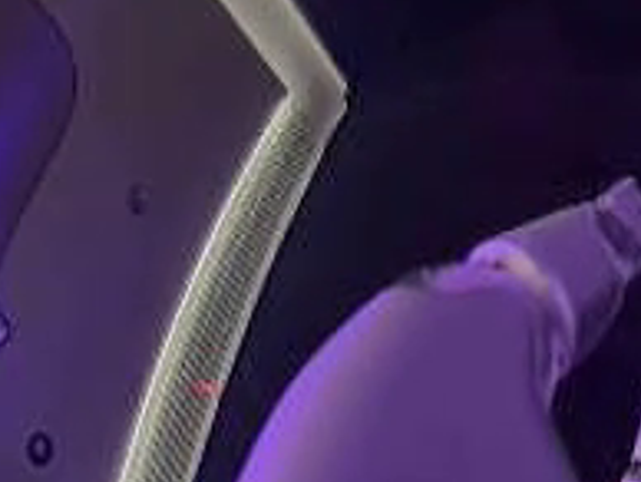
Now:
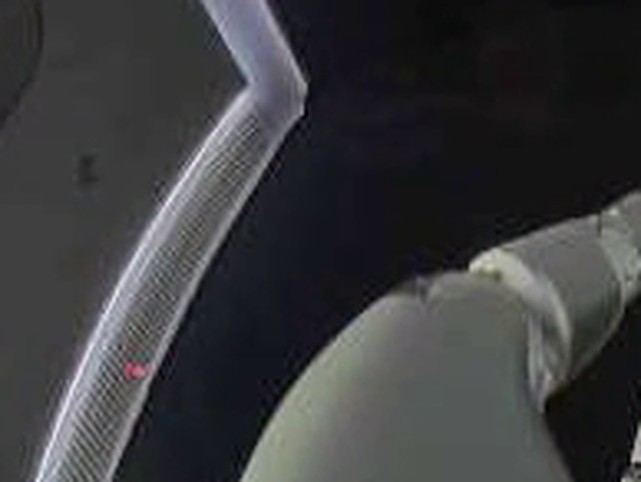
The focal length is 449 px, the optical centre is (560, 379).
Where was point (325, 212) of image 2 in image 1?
[379, 208]
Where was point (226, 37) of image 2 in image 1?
[259, 47]
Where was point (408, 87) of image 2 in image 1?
[450, 71]
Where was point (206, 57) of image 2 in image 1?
[242, 69]
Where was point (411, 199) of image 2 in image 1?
[467, 184]
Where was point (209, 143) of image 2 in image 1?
[254, 155]
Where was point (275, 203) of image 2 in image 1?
[326, 204]
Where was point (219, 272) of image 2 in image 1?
[276, 280]
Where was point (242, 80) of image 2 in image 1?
[281, 88]
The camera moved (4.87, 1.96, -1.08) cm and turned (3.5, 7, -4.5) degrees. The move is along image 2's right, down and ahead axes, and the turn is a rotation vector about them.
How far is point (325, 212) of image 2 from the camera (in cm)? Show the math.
Same point in image 1: (379, 208)
Lens distortion: too large to triangulate
Estimated depth: about 127.3 cm
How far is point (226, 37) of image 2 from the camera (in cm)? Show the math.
Same point in image 1: (259, 47)
Lens distortion: too large to triangulate
Estimated depth: about 123.5 cm
